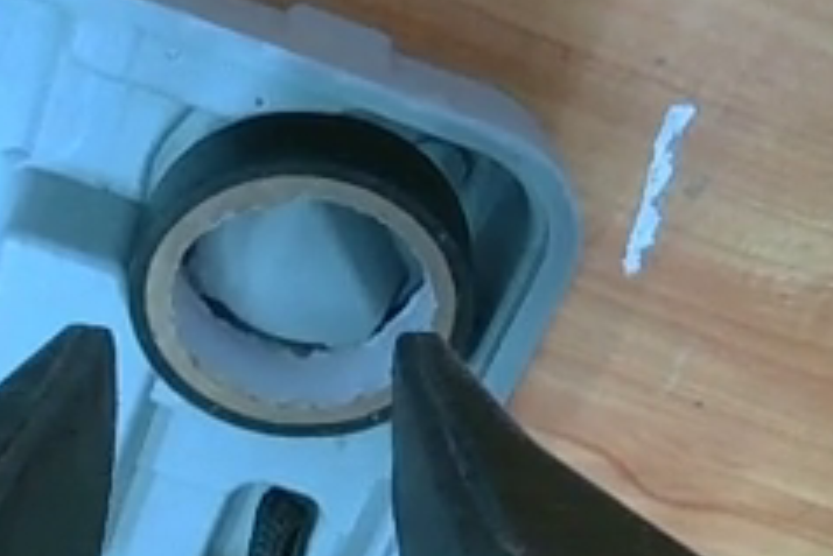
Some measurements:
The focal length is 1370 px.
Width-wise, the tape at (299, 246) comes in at 1.6 inches.
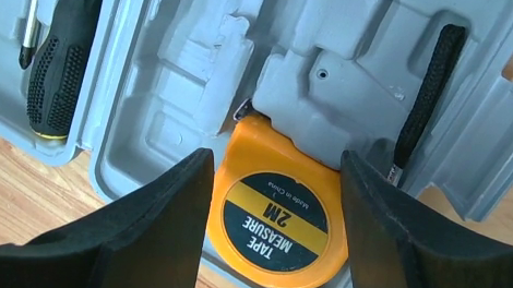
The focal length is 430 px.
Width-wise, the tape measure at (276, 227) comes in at 2.2 inches.
